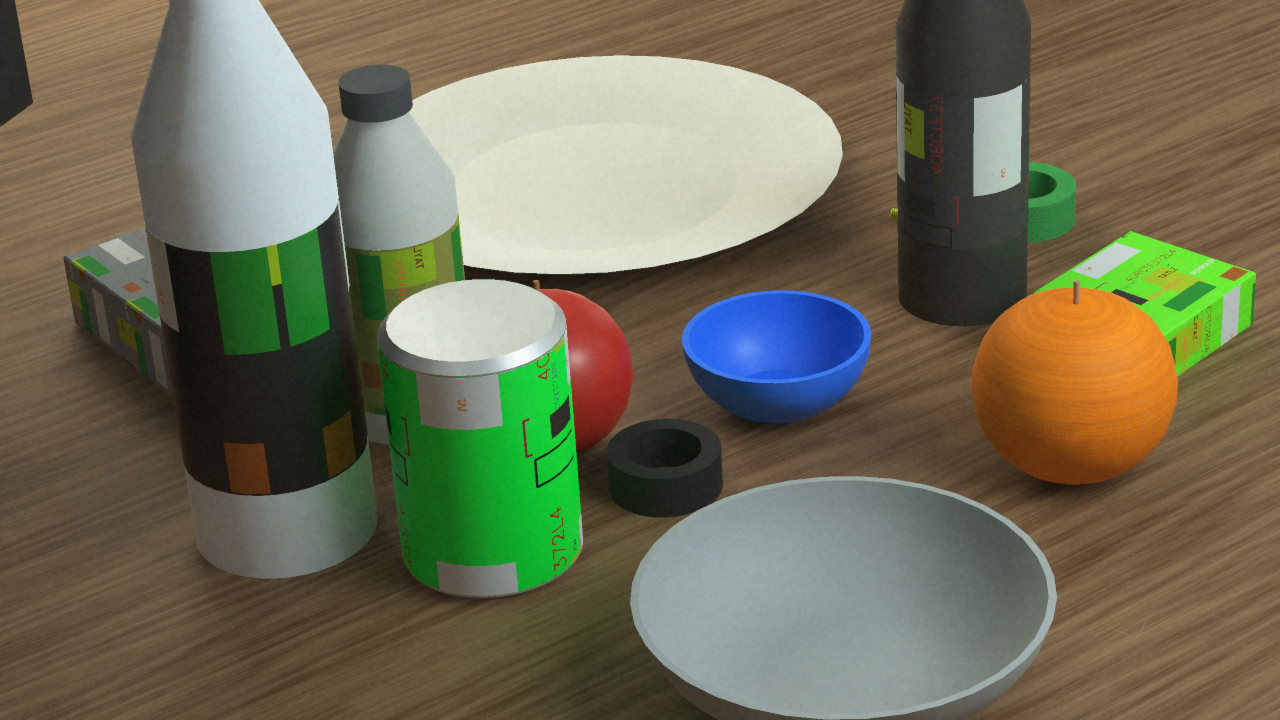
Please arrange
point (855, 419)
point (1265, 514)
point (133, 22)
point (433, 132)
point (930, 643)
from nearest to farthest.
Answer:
1. point (930, 643)
2. point (1265, 514)
3. point (855, 419)
4. point (433, 132)
5. point (133, 22)

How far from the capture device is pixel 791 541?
1084 mm

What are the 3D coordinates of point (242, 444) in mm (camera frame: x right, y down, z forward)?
(-157, 33, 1088)

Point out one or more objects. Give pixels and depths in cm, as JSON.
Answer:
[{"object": "plate", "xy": [624, 160], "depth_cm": 143.3}]

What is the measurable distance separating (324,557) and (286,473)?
0.148 ft

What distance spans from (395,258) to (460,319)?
0.319ft

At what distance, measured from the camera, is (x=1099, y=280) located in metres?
1.242

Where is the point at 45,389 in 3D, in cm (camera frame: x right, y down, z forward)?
(-27.3, 1.4, 126.5)

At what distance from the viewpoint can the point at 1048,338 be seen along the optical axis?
3.637 feet

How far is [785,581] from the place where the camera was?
3.535 ft

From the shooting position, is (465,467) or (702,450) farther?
(702,450)

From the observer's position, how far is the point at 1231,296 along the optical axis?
1231 millimetres

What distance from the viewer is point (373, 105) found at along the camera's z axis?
113.9cm

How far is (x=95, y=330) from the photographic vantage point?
1300mm

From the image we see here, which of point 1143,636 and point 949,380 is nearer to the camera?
point 1143,636

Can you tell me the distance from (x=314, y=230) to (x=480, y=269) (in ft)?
0.952

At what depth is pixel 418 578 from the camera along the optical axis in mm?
1103

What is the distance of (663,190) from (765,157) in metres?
0.058
